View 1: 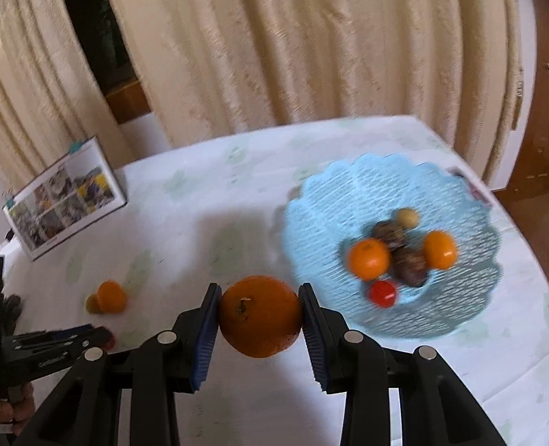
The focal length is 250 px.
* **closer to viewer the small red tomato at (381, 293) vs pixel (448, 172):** small red tomato at (381, 293)
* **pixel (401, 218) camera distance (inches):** 10
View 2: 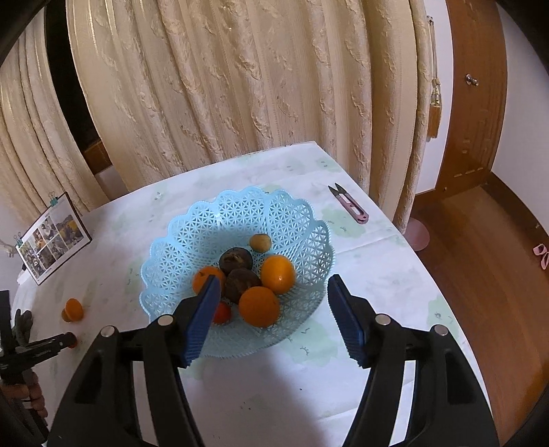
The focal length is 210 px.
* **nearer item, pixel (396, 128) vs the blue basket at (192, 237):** blue basket at (192, 237)
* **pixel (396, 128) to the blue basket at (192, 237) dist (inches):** 30
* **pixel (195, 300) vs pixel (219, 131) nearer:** pixel (195, 300)
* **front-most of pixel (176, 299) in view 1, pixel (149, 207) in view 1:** pixel (176, 299) in view 1
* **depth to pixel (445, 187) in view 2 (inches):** 45
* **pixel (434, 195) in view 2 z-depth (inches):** 45
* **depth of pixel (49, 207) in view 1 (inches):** 13
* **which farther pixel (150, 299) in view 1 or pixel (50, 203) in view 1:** pixel (50, 203) in view 1
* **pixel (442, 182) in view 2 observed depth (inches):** 43
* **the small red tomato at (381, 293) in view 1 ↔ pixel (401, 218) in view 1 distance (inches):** 4
